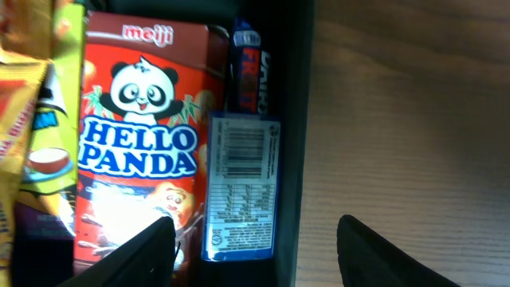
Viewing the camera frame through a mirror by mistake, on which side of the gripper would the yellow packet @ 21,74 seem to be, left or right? right
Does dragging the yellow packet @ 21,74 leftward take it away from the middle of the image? yes
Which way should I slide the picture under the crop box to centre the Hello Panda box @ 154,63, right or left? right
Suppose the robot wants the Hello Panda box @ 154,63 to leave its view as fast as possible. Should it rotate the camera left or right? right
